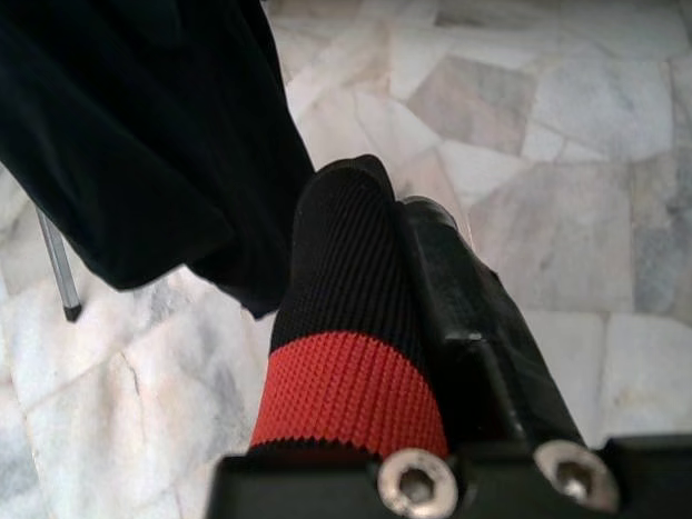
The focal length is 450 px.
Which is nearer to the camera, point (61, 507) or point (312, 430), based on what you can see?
point (312, 430)

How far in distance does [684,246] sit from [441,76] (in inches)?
24.70

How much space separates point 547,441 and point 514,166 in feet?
2.996

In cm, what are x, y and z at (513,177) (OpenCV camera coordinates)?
(33.3, -16.3, 89.1)

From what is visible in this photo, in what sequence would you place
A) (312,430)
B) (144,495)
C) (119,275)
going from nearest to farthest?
(312,430) → (119,275) → (144,495)

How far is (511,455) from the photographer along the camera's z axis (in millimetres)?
64

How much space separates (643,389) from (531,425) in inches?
29.18

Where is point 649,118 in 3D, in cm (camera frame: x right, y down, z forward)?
(61.6, -28.7, 90.3)

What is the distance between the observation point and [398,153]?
97.2 centimetres

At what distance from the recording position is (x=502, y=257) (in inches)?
32.08

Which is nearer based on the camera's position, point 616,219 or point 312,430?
point 312,430

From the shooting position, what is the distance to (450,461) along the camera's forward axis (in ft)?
0.214

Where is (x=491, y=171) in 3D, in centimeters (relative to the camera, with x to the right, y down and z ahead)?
(29.4, -17.7, 90.7)

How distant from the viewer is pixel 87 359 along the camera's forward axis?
861 millimetres

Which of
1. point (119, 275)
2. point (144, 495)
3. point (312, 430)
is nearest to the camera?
point (312, 430)

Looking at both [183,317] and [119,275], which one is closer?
[119,275]

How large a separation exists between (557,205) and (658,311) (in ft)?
0.809

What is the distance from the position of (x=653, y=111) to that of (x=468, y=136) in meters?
0.371

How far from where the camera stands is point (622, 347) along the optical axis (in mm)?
707

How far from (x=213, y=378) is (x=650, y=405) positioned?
0.694m

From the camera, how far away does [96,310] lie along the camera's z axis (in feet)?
2.993

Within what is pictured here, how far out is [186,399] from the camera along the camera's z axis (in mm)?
785

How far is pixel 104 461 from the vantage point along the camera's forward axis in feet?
2.493
